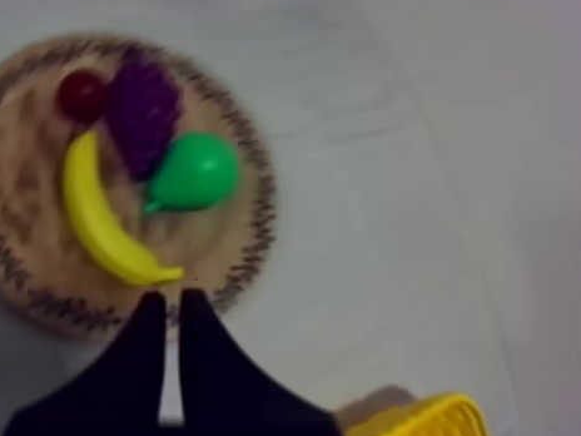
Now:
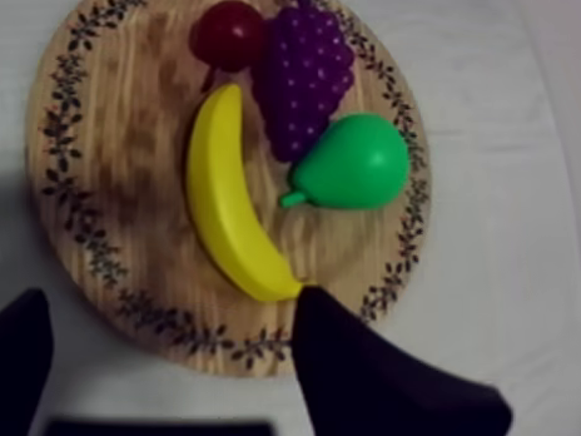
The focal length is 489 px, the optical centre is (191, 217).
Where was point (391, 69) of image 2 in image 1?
[228, 93]
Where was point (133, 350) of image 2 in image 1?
[45, 337]
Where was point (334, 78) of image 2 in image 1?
[164, 112]
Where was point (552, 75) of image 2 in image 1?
[400, 65]
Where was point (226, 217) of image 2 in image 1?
[93, 224]
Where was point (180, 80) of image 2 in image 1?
[52, 135]
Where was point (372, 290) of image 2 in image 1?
[234, 268]
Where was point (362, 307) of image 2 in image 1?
[226, 283]
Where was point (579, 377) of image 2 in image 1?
[485, 321]
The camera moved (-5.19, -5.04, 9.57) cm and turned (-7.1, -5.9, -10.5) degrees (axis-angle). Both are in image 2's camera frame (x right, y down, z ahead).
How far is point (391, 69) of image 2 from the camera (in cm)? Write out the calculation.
In image 1: (228, 93)
Lens distortion: too large to triangulate
Estimated depth: about 36.2 cm
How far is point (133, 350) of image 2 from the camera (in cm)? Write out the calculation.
In image 1: (45, 337)
Lens distortion: too large to triangulate
Estimated depth: about 28.2 cm
